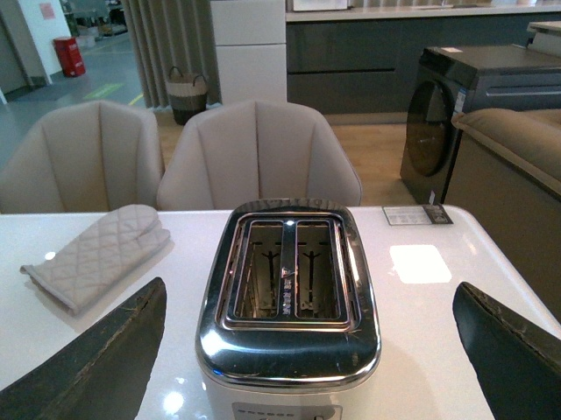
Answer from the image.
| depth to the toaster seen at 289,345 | 11 inches |
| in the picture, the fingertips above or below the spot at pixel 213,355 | above |
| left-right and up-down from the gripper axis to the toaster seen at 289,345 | 0 inches to the left, 6 inches down |
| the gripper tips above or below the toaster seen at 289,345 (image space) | above |
